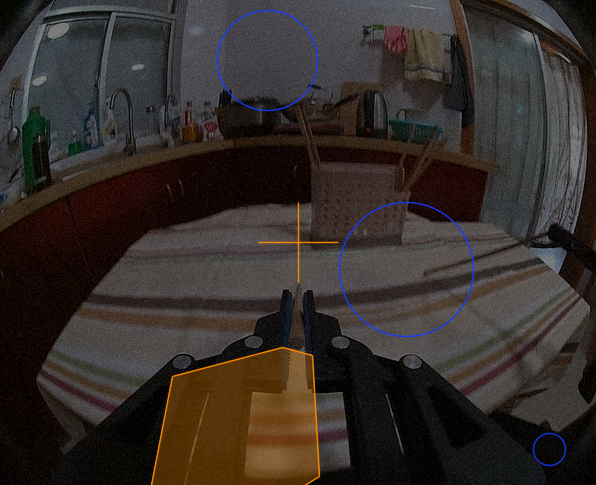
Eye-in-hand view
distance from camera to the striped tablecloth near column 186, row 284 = 0.318 m
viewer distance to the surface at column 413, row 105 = 1.031 m
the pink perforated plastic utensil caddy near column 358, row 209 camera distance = 0.384 m
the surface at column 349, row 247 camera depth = 0.412 m
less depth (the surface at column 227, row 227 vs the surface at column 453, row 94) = the surface at column 227, row 227
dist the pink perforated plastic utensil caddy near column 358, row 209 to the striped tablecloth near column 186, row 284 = 0.306 m
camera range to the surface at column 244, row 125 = 1.059 m
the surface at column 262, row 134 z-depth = 1.094 m
